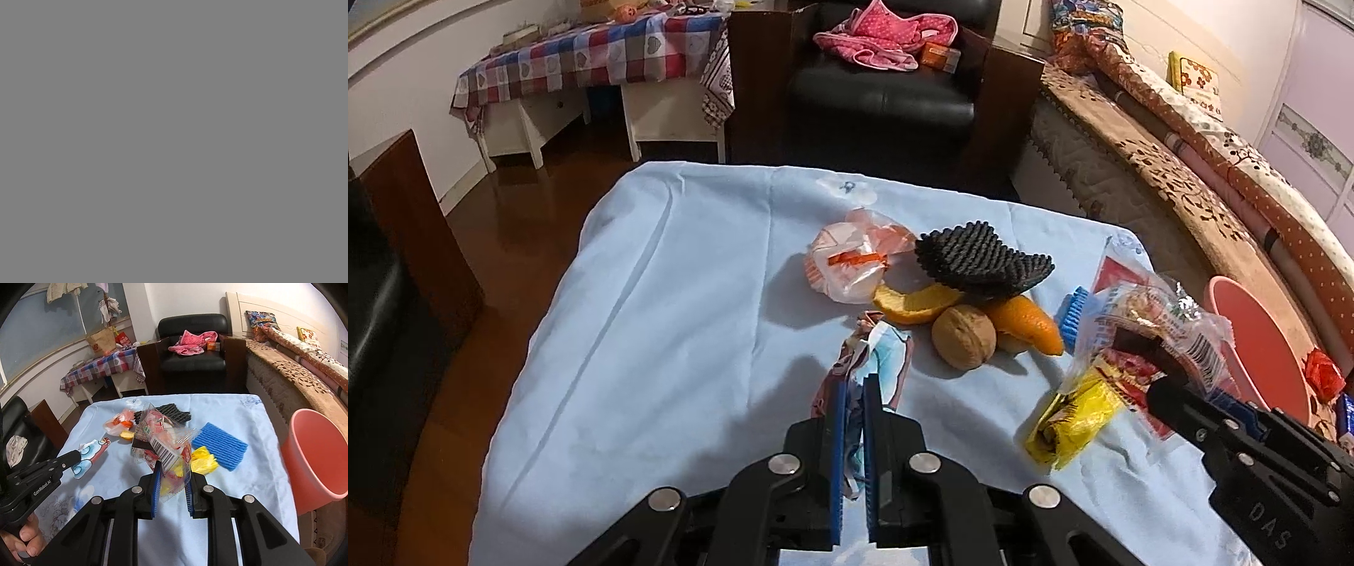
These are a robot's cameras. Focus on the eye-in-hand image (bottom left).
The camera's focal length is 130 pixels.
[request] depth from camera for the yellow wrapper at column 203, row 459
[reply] 178 millimetres.
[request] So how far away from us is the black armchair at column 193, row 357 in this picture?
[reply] 1006 millimetres.
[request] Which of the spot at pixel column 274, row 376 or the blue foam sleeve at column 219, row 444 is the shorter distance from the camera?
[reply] The blue foam sleeve at column 219, row 444.
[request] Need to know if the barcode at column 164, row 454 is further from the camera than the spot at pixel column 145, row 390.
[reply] No.
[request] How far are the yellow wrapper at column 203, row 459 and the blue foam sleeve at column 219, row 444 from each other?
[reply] 51 millimetres.
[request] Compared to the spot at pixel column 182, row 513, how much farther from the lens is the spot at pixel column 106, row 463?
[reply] 80 millimetres.
